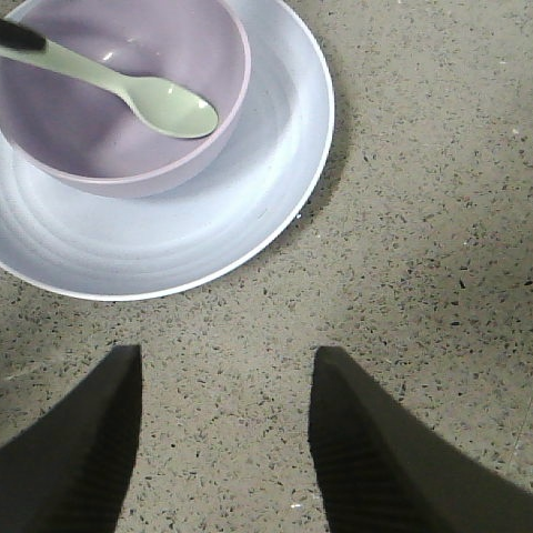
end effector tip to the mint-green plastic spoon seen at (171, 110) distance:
0.24 m
